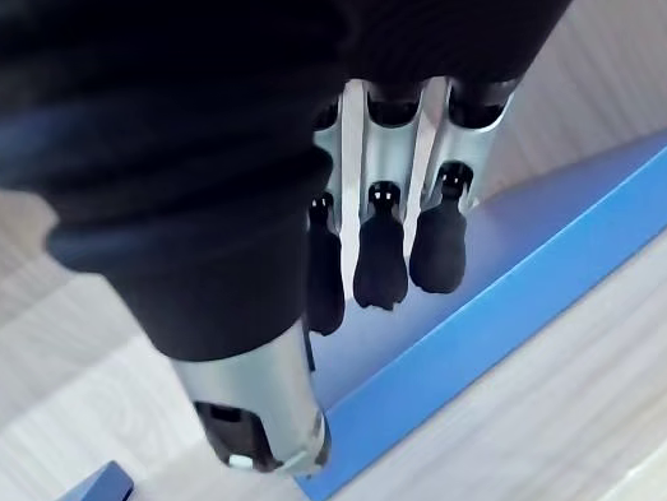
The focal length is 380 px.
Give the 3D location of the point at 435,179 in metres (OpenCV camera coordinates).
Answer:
(0.035, -0.024, 0.134)

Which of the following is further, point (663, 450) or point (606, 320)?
point (606, 320)

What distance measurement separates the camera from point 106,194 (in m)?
0.053

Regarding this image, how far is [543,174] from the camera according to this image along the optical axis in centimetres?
33.3

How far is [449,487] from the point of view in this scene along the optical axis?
5.08 inches

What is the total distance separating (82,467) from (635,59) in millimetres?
563

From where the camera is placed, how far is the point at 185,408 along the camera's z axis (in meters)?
0.377

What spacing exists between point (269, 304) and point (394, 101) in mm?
80

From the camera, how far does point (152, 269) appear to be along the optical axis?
57mm

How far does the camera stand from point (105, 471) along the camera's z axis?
34.0 centimetres

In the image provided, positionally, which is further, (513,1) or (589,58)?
(589,58)

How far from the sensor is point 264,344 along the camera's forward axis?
7.4 cm

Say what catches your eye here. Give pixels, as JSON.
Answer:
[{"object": "blue folder", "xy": [537, 239]}, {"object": "wooden shelf", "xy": [598, 394]}]

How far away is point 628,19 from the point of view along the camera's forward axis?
0.745ft

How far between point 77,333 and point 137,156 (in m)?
0.407

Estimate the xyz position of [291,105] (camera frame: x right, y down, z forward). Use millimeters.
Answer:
(-6, -21, 56)

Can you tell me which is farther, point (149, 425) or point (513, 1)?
point (149, 425)
